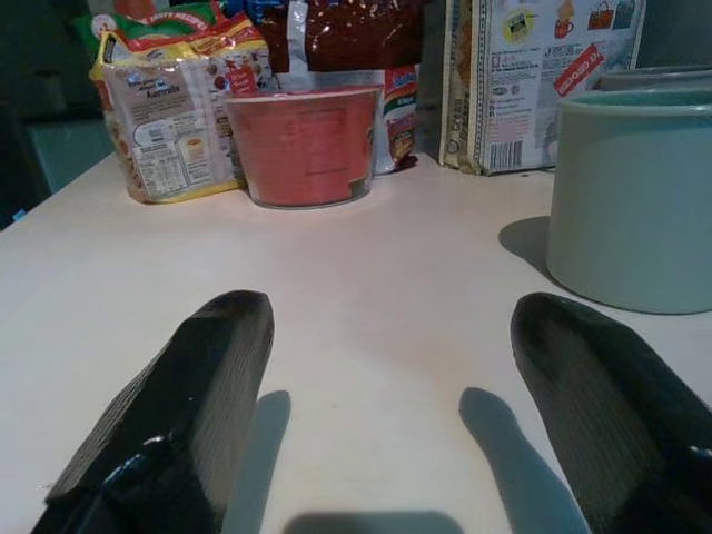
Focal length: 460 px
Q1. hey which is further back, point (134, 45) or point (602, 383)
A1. point (134, 45)

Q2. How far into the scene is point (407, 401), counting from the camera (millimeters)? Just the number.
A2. 144

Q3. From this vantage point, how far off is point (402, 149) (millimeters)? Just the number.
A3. 440

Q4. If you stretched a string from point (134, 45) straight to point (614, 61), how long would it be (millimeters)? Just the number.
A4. 401

